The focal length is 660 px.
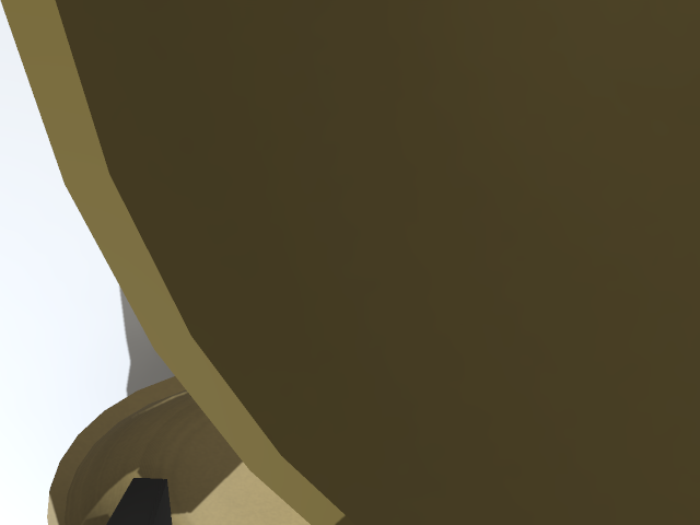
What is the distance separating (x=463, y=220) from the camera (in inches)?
3.41

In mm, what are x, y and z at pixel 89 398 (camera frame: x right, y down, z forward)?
(-49, 26, 122)

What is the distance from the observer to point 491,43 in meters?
0.088

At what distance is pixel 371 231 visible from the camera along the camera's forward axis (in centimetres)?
7.6

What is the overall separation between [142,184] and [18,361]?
0.091m

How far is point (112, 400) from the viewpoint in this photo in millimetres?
123

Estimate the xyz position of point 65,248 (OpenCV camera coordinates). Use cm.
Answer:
(-4.7, -0.2, 10.7)

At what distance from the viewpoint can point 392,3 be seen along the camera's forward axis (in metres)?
0.078

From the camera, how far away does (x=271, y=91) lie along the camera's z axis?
0.063 m

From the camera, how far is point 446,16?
0.083 m

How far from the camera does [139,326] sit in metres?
0.115

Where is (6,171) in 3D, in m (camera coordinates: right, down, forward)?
(-0.054, -0.014, 0.101)

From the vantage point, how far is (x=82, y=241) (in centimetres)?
10.7
